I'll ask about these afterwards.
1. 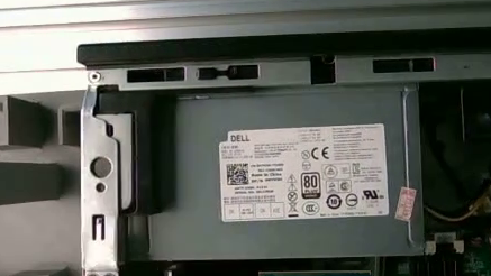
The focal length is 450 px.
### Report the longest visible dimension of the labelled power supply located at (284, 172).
roughly 117 mm

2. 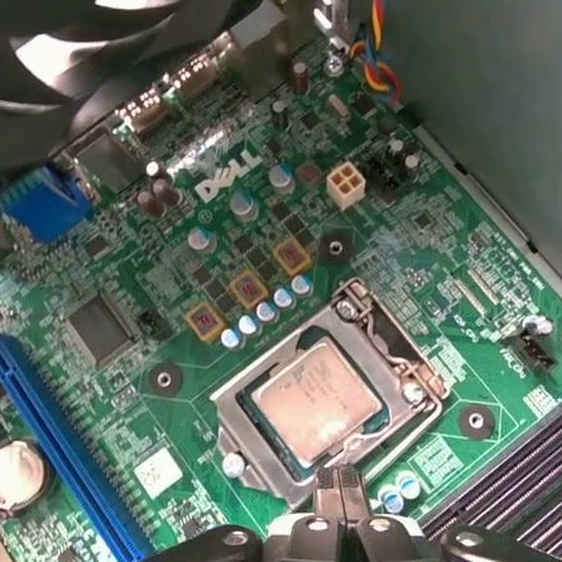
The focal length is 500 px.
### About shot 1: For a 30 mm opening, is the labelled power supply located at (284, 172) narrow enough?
no

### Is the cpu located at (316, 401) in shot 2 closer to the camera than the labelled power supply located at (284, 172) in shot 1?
yes

